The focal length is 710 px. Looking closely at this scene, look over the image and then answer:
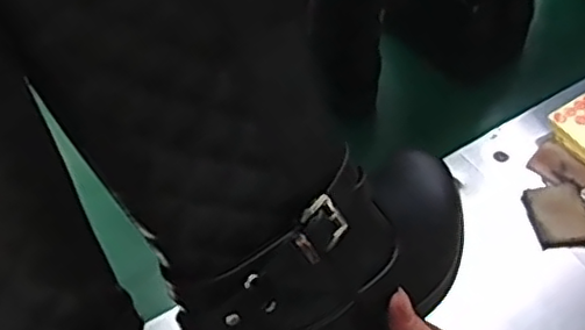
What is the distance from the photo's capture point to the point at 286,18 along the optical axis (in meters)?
0.344

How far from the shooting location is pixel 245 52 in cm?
32.1

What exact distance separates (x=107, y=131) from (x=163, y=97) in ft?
0.097

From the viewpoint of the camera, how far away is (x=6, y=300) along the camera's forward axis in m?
0.291

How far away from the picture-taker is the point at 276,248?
1.082ft

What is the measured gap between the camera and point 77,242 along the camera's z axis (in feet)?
0.925

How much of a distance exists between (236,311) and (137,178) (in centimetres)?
7.6

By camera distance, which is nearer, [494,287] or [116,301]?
[116,301]

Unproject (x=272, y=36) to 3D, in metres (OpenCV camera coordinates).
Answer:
(-0.009, -0.060, 0.337)

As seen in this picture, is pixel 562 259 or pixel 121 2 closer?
pixel 121 2

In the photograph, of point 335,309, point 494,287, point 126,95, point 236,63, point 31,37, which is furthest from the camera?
point 494,287

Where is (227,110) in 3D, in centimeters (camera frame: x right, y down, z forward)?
(-2.9, -2.4, 31.9)

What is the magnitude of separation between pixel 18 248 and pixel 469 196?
460 mm

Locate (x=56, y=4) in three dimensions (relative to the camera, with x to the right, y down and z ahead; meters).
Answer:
(-0.080, -0.055, 0.247)

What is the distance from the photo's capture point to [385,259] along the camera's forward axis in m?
0.380

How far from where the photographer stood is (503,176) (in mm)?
672

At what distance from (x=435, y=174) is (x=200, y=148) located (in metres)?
0.210

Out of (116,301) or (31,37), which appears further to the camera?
(116,301)

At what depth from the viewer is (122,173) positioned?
0.936ft

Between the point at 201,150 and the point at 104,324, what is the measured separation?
0.273 ft

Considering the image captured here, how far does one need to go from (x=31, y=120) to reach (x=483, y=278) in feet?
1.424

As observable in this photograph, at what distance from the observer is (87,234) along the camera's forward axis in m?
0.283

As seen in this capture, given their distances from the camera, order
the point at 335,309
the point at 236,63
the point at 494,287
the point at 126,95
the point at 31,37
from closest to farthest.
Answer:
the point at 31,37 → the point at 126,95 → the point at 236,63 → the point at 335,309 → the point at 494,287
